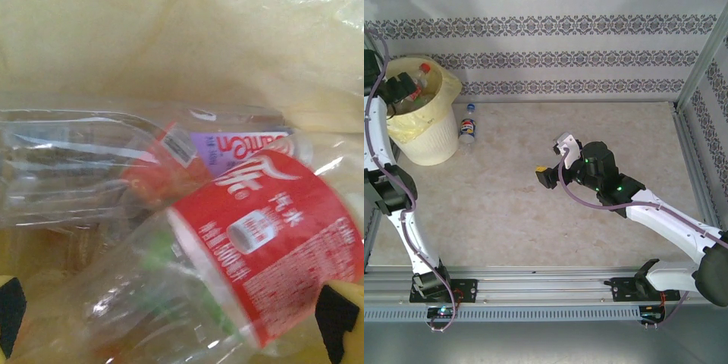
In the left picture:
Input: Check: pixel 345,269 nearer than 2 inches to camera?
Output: No
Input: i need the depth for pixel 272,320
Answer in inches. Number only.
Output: 3.9
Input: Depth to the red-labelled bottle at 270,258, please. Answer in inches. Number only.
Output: 3.8
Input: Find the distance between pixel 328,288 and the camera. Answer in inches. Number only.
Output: 3.5
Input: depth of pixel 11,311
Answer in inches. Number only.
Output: 3.4
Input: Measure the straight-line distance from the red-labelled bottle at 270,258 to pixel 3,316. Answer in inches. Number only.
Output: 3.2
